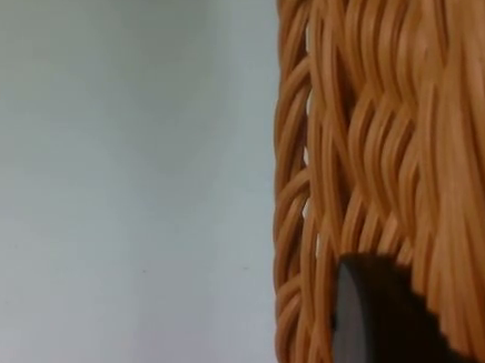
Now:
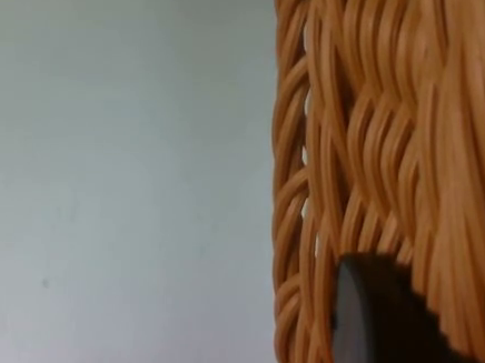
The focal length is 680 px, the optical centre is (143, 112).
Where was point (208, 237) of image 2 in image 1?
[149, 305]
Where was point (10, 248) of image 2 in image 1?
out of view
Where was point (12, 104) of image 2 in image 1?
out of view
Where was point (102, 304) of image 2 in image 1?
out of view
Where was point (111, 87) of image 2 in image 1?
[50, 175]
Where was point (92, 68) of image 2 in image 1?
[32, 160]
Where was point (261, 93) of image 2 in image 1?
[189, 171]
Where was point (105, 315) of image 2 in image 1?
out of view
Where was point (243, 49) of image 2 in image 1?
[168, 133]
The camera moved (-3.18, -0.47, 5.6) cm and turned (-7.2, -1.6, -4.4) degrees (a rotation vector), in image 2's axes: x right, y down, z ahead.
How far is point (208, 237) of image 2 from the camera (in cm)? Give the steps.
Same point in image 1: (149, 305)
Lens distortion: small
With the camera's turn undone = (149, 305) rotated by (7.2, 1.6, 4.4) degrees = (156, 216)
Disparity in x = 156 − 208 = -52 px
Pixels from centre = 156 − 143 = 13 px
Depth = (focal length × move right − pixels from centre × move ahead) ÷ disparity = (680 × (-3.18) − 13 × 5.6) ÷ (-52) = (-2162.4 − 72.8) ÷ (-52) = -2235.2 ÷ (-52) = 43.0 cm
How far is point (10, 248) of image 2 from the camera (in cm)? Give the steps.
Same point in image 1: out of view, so can't triangulate
Depth by eye ≈ 37.1 cm
